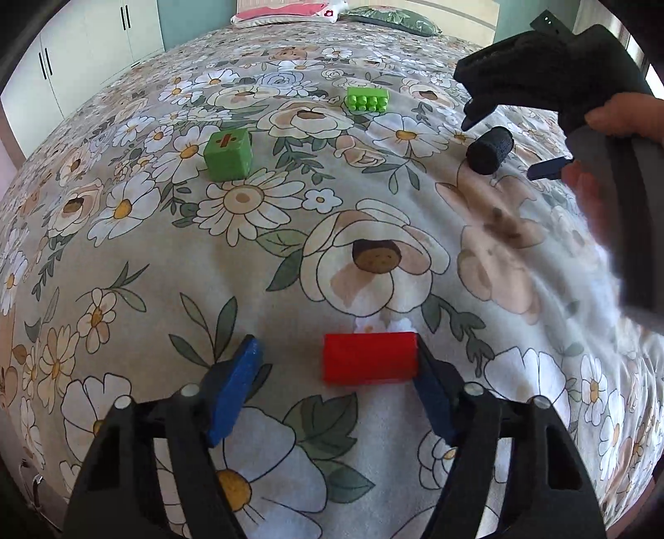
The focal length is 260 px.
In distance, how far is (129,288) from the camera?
114mm

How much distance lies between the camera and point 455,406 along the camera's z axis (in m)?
0.066

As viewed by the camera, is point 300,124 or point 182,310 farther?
point 300,124

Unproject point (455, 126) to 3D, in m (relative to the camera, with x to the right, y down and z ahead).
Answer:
(0.141, -0.176, 0.236)

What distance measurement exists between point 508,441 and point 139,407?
16.2 cm

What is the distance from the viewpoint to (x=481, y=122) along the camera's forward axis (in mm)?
260

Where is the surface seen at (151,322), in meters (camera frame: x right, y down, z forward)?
(-0.096, 0.024, 0.106)

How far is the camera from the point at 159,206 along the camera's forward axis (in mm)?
151

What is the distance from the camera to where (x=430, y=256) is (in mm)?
134

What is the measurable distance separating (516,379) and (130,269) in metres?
0.233

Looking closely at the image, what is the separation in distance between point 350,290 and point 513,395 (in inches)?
4.13

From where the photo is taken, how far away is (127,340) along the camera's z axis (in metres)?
0.099

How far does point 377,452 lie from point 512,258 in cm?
14.8

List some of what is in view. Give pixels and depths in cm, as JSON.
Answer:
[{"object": "black foam cylinder", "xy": [490, 150], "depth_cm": 16.8}, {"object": "light green studded brick", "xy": [368, 99], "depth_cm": 21.9}, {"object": "small red rectangular block", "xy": [369, 358], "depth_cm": 9.5}, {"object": "floral bedspread", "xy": [125, 257], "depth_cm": 12.4}]

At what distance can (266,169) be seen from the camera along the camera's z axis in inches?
6.70

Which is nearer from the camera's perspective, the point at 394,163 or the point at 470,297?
the point at 470,297

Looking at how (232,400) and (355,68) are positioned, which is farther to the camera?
(355,68)

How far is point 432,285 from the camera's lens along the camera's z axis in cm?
12.6
